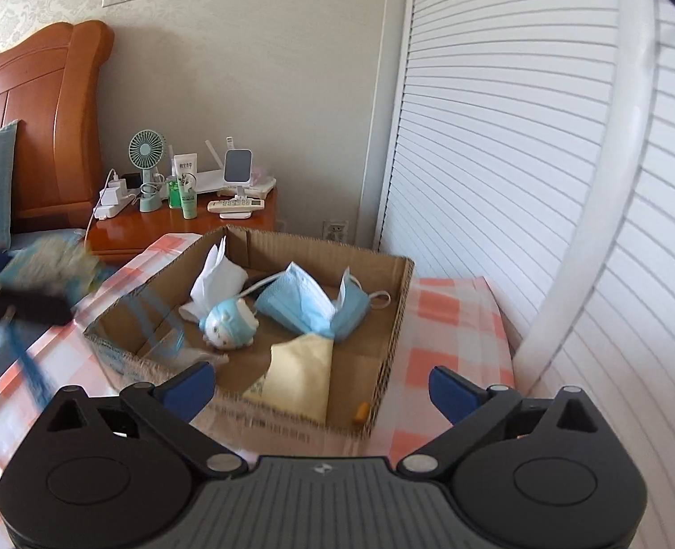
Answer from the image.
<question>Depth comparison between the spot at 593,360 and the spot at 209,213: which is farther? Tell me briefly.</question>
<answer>I'd go with the spot at 209,213.</answer>
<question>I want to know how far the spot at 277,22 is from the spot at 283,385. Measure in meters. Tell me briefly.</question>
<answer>Roughly 0.945 m in a straight line.</answer>
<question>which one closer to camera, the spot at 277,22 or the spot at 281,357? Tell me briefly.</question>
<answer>It's the spot at 281,357.</answer>
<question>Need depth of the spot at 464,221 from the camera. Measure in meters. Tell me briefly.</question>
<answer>Approximately 0.579 m.</answer>
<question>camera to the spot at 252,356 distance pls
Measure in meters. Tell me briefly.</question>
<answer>Maybe 0.312 m.</answer>
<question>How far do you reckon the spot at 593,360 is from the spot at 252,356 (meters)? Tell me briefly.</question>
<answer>0.341 m</answer>
